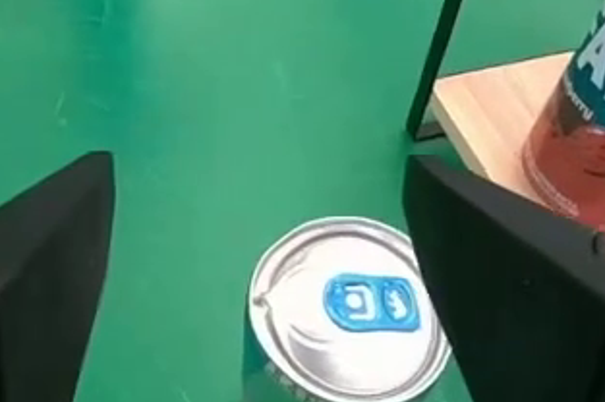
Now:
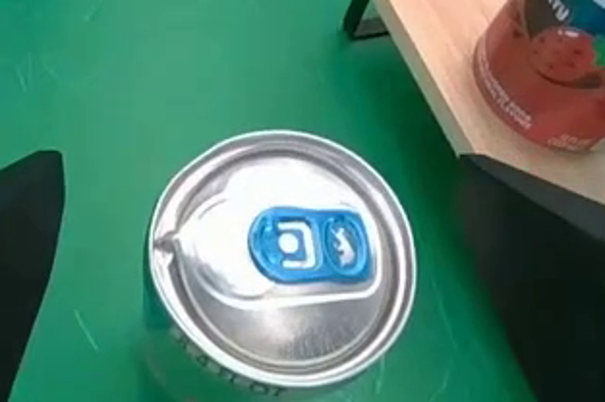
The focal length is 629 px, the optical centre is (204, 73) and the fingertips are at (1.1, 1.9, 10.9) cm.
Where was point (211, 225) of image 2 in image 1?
[295, 287]
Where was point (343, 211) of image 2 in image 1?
[395, 277]
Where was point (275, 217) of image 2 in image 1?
[343, 281]
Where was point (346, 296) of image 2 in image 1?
[401, 341]
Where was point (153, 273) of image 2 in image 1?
[253, 322]
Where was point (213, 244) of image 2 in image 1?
[297, 301]
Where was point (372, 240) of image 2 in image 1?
[418, 299]
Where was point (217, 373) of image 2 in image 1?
[303, 400]
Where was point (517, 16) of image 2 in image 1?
[552, 117]
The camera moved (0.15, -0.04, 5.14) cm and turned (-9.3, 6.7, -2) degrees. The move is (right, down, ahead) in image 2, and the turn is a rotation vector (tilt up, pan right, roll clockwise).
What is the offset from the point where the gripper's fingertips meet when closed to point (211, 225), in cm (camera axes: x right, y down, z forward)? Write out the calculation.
Match in image 1: (295, 287)
Lens distortion: small
Corrected for the turn = (295, 287) rotated by (9.3, -6.7, 2) degrees = (213, 178)
Parallax in y = 178 - 225 = -47 px
Pixels from centre = 178 - 73 = 105 px
Depth = (focal length · move down - pixels from centre · move ahead) / parallax = (629 · (-0.04) - 105 · 5.14) / (-47) = (-25.16 - 539.7) / (-47) = -564.86 / (-47) = 12.0 cm
Right of the camera = (x - centre x) · depth / focal length = (211 - 204) · 12.0 / 629 = 0.1 cm
Down from the camera = (y - centre y) · depth / focal length = (225 - 73) · 12.0 / 629 = 2.9 cm
From the fingertips = (right, down, depth) - fingertips = (0.1, 2.9, 12.0) - (1.1, 1.9, 10.9) = (-1.0, 1.0, 1.1) cm
Between the fingers? maybe
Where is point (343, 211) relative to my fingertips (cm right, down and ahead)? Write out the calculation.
Match in image 1: (395, 277)
Lens distortion: small
Corrected for the turn = (395, 277) rotated by (9.3, -6.7, 2) degrees = (306, 170)
Parallax in y = 170 - 211 = -41 px
Pixels from centre = 170 - 73 = 97 px
Depth = (focal length · move down - pixels from centre · move ahead) / parallax = (629 · (-0.04) - 97 · 5.14) / (-41) = (-25.16 - 498.58) / (-41) = -523.74 / (-41) = 12.8 cm
Right of the camera = (x - centre x) · depth / focal length = (343 - 204) · 12.8 / 629 = 2.8 cm
Down from the camera = (y - centre y) · depth / focal length = (211 - 73) · 12.8 / 629 = 2.8 cm
From the fingertips = (right, down, depth) - fingertips = (2.8, 2.8, 12.8) - (1.1, 1.9, 10.9) = (1.7, 0.9, 1.9) cm
Between the fingers? maybe
